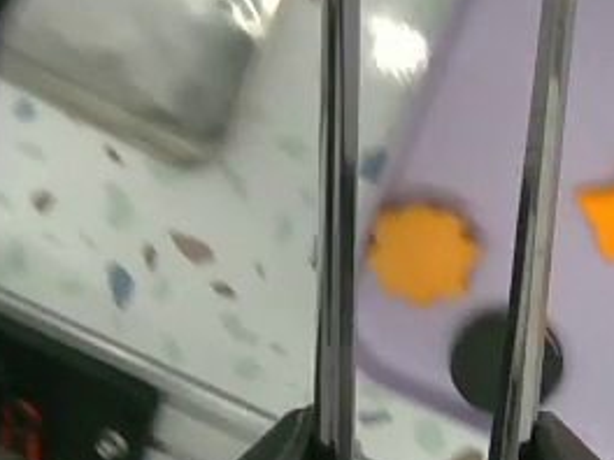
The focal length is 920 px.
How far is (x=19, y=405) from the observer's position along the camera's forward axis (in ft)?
1.515

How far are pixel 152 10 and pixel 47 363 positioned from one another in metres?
0.177

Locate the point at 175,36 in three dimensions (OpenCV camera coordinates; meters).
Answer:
(-0.050, -0.075, 0.376)

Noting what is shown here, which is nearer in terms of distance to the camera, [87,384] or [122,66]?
[122,66]

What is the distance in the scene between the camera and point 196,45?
0.374 metres

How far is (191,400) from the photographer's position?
44.1 cm

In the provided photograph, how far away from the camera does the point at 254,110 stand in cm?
37.6

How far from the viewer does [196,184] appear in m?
0.398

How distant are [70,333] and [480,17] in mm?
245

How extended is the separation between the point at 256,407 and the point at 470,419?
103 millimetres

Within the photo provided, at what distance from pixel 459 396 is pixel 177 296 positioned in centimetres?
13.4

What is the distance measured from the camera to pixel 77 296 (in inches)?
17.38

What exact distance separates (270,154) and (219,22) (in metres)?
0.054

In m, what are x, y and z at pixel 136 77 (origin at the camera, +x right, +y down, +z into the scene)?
(-0.067, -0.060, 0.388)

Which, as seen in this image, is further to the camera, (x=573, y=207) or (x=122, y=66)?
(x=122, y=66)

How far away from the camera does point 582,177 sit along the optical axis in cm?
33.5

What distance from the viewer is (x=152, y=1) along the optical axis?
0.374 meters

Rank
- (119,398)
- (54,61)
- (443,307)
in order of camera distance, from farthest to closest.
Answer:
(119,398) > (54,61) > (443,307)

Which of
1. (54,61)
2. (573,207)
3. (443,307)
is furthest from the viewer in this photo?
(54,61)

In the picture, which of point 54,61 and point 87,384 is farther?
point 87,384

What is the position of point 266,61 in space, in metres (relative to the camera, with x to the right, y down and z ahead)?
(-0.015, -0.064, 0.366)

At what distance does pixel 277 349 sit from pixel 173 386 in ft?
0.202

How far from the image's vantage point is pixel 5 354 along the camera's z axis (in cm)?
45.5
